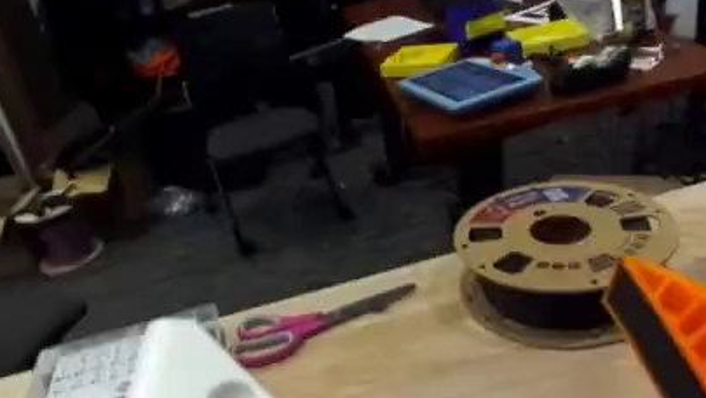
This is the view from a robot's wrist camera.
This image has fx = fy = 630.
Depth of pixel (152,255) from the viewer? Measure in feet. Reply in plain English. -> Estimated at 9.2 feet.
Give me the direct distance from pixel (2,285) to pixel (539,376). Measure in feet. Reply in plain English. -> Around 9.4 feet, point to point.
i need the depth for pixel (391,41)
Measure in feet. Reply in plain English. -> Roughly 6.7 feet from the viewpoint.
Estimate how far from the lens pixel (328,206) is. Measure in feet. Reply in plain English. -> Pixel (328,206) sits about 9.5 feet away.
What's the camera's distance to pixel (222,20)? Measure in feet. Reply in plain English. -> 9.7 feet from the camera.
Quick one: depth of pixel (539,376)? Measure in feet. Reply in plain English. -> Depth: 1.8 feet.
